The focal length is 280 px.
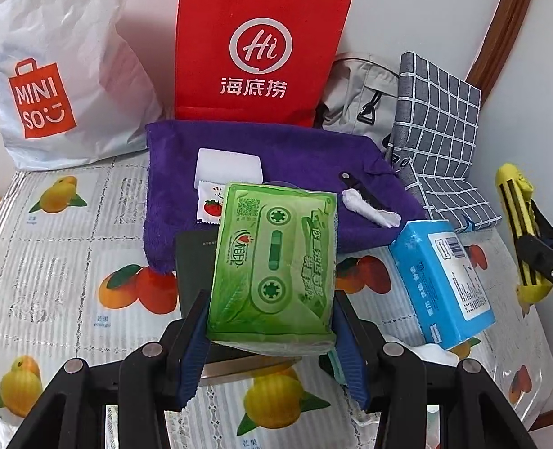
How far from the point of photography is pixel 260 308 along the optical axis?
9.7 cm

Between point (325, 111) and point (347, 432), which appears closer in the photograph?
point (347, 432)

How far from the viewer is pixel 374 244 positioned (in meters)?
0.326

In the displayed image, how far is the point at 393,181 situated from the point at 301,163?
14.4cm

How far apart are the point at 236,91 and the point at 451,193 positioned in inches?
16.81

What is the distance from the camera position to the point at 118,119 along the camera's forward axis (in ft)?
0.927

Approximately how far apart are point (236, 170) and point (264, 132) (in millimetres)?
111

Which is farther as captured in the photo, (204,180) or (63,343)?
(204,180)

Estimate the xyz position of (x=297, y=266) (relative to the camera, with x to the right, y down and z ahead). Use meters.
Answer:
(0.008, 0.016, 0.104)

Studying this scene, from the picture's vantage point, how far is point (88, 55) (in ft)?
0.623

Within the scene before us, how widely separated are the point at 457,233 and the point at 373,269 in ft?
0.680

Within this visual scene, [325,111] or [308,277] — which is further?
[325,111]

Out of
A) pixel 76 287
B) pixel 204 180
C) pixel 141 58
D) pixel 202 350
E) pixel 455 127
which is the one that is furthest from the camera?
pixel 455 127

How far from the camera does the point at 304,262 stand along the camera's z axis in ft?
0.347

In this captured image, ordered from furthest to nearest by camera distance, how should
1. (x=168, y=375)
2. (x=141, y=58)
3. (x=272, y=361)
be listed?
(x=141, y=58), (x=272, y=361), (x=168, y=375)

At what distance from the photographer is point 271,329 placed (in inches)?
3.71

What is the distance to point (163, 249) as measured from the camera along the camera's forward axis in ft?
0.755

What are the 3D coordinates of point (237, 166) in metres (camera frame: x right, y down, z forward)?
(-0.046, -0.070, 0.326)

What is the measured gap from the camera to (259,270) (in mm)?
102

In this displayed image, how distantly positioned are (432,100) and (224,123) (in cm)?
34.7

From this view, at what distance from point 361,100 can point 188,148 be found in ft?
0.986

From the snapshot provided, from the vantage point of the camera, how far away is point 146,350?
7.1 cm

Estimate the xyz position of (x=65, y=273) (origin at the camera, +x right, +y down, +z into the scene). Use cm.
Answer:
(-22.0, 5.0, 22.3)
